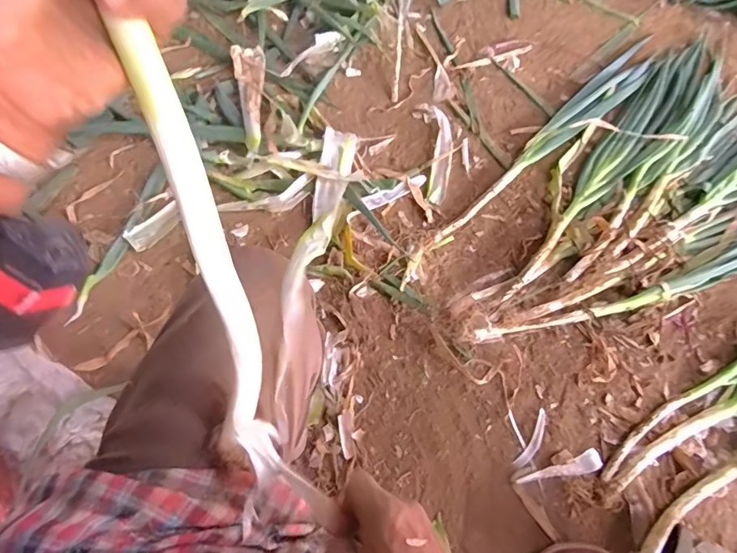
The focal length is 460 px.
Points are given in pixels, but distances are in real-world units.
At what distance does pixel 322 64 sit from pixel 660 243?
815 mm

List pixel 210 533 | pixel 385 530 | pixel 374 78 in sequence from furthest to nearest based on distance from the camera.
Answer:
1. pixel 374 78
2. pixel 210 533
3. pixel 385 530

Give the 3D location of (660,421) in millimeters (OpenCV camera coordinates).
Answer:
(505, 250, 790)

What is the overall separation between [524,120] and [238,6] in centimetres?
72.2

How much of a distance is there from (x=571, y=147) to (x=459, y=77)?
0.311 meters

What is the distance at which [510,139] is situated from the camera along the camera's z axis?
3.363ft

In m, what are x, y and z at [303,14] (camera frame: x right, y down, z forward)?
(-0.157, -0.637, 1.111)

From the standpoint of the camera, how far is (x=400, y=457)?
0.736 m

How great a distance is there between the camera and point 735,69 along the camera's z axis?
1.166 meters

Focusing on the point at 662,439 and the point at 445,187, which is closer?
the point at 662,439

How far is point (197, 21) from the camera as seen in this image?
1.087 m

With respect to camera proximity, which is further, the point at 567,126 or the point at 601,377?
the point at 567,126

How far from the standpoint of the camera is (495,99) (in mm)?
1077

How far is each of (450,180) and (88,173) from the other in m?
0.726

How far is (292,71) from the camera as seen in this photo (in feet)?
3.348

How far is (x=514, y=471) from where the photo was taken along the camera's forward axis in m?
0.744

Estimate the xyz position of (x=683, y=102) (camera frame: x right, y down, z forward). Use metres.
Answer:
(0.734, -0.405, 1.063)

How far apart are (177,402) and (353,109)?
83.2 centimetres

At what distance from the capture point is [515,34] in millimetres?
1166

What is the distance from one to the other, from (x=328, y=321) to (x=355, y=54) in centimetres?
65.3

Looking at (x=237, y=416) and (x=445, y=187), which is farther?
(x=445, y=187)

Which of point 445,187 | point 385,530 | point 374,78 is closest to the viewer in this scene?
point 385,530

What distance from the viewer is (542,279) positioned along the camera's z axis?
87.7 cm
